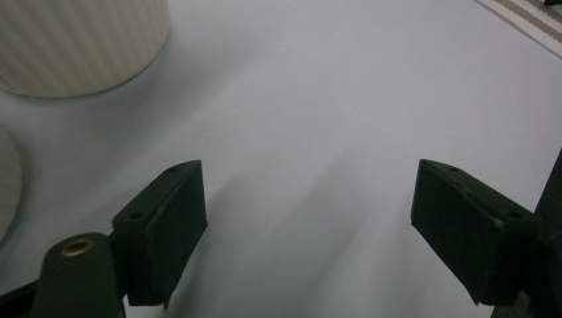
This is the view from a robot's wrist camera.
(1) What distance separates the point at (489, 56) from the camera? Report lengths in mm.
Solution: 184 mm
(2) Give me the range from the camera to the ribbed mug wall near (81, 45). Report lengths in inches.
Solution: 4.0 in
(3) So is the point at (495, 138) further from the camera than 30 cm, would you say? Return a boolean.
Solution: False
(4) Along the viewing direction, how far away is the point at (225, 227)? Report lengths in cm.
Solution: 11.6 cm
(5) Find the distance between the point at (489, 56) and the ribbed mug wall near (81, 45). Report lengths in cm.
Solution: 22.3 cm
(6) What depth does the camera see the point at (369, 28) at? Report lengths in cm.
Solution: 17.6 cm
